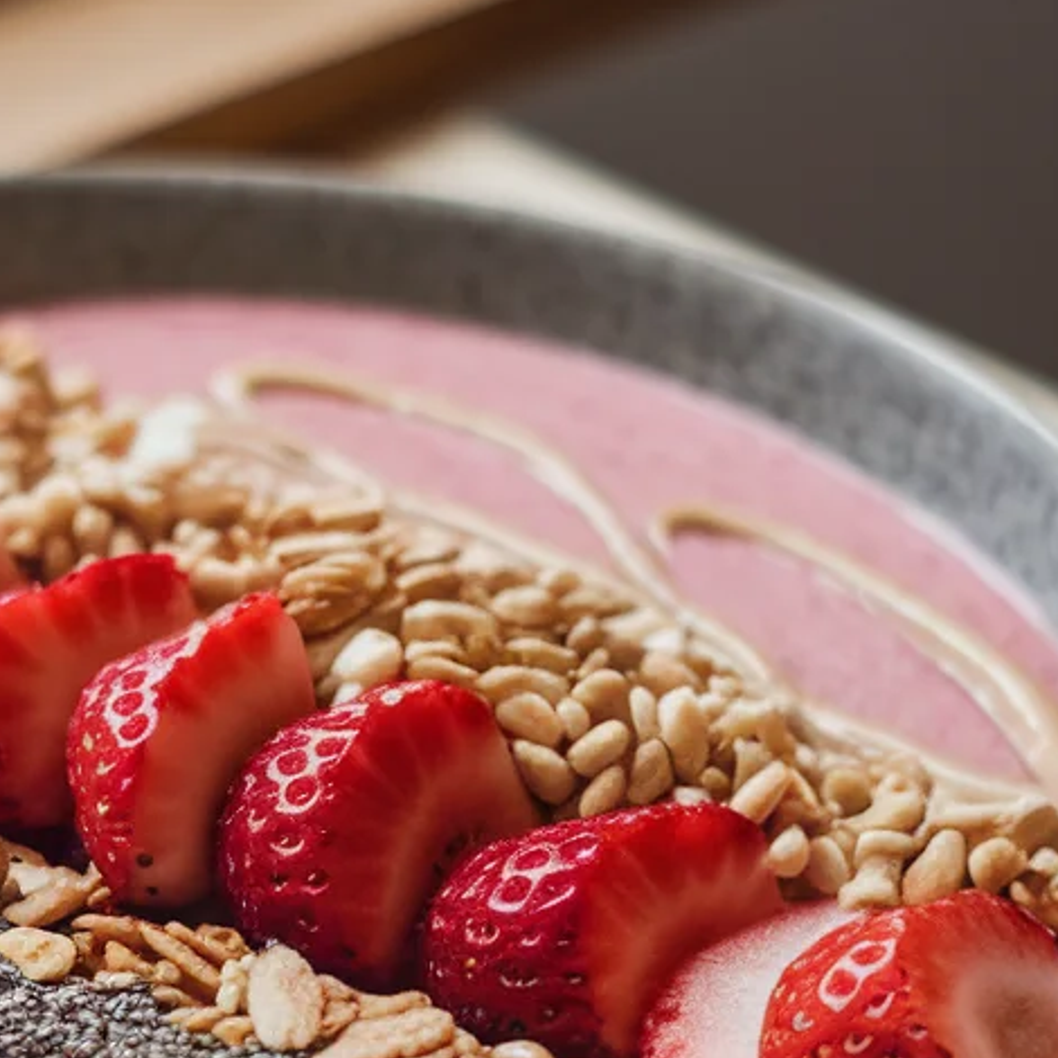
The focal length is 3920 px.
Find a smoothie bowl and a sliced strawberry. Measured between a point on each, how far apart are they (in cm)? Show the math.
Smoothie bowl: pixel (140, 849), depth ~ 32.6 cm
Sliced strawberry: pixel (588, 921), depth ~ 31.2 cm
Offset in the image plane ~ 3.6 cm
Depth offset = 32.6 - 31.2 = 1.4 cm
Distance = sqrt(offset in the image plane**2 + depth offset**2) = sqrt(3.6**2 + 1.4**2) = 3.9 cm
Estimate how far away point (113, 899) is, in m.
0.330
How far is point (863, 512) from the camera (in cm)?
38.3
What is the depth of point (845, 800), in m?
0.337
